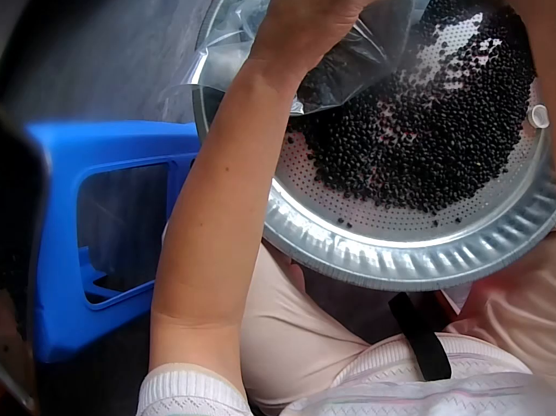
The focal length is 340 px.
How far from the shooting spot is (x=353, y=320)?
74.1 centimetres

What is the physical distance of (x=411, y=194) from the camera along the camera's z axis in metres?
0.379

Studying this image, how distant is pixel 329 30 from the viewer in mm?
182

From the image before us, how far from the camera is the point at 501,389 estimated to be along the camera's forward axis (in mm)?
183

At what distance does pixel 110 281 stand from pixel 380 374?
750mm

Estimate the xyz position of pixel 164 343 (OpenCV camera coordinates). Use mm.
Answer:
(-89, 94, 222)

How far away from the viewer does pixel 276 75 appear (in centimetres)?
19.4

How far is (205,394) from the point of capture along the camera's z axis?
0.599ft

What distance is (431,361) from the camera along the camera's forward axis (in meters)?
0.297

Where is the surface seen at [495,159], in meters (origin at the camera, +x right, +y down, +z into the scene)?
(0.264, -0.065, 0.349)

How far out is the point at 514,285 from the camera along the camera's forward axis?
343 millimetres

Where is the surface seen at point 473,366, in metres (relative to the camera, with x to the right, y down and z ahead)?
(0.201, 0.174, 0.286)

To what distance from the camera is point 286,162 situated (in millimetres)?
403

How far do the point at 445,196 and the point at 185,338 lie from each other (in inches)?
12.94

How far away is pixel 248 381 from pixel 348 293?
455 mm
